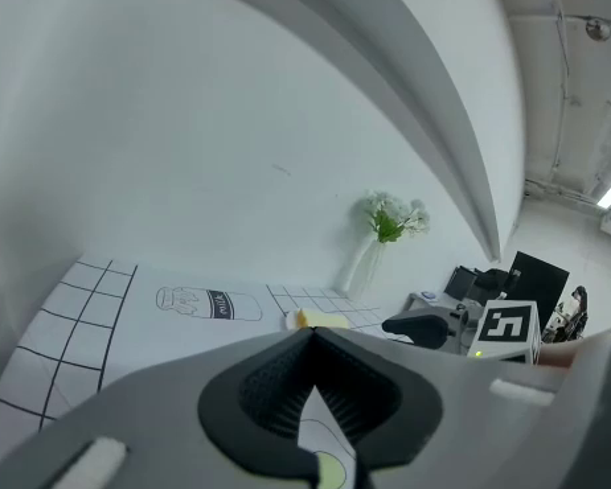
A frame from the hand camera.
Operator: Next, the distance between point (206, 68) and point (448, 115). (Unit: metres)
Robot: Estimated: 0.734 m.
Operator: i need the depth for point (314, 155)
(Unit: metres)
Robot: Its depth is about 0.453 m.
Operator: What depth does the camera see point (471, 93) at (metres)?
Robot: It's roughly 0.432 m from the lens.
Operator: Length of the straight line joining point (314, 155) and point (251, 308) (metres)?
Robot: 0.374 m
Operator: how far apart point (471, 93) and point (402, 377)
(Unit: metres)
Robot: They're about 0.835 m apart.
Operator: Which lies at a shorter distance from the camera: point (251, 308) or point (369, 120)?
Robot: Pretty sure it's point (251, 308).
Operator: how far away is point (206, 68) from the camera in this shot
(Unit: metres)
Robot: 0.273 m from the camera.
